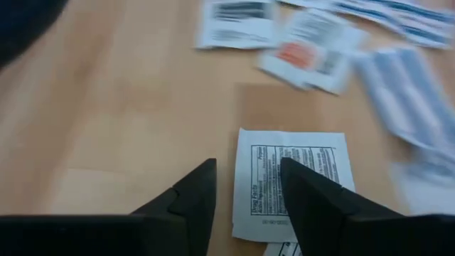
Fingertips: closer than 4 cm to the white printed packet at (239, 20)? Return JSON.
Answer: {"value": false}
